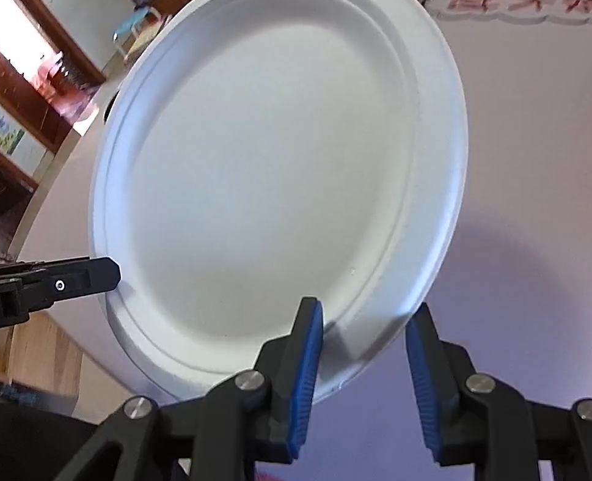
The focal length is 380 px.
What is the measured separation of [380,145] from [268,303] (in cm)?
7.7

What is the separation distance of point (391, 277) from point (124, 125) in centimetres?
19.6

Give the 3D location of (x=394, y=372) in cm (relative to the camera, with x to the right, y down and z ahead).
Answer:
(4.7, 6.7, 17.5)

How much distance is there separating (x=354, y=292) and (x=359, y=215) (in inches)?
1.14

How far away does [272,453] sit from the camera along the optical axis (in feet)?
0.23

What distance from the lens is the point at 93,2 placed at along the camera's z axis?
2.77 m

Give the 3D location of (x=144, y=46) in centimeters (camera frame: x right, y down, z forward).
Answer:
(-62.6, -72.9, 123.6)

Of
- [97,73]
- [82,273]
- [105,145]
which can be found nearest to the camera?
[82,273]

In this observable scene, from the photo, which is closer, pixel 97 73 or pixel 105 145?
pixel 105 145

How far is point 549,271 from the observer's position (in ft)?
0.52

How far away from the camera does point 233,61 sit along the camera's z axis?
17.9 cm

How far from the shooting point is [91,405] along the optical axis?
1226 millimetres

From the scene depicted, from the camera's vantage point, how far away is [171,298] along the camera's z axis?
0.613 ft

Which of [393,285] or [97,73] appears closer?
[393,285]

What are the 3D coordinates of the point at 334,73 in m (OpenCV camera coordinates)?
(0.015, -0.070, 0.147)

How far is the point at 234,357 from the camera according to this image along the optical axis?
155 mm

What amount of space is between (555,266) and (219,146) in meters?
0.18

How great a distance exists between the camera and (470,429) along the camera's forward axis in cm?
6.4

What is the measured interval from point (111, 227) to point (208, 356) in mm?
111

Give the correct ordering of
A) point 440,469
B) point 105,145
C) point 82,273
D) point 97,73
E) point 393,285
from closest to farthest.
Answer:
point 393,285 < point 440,469 < point 82,273 < point 105,145 < point 97,73

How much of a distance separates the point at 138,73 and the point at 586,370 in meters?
0.30

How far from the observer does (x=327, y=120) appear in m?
0.15

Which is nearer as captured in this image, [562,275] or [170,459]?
[170,459]
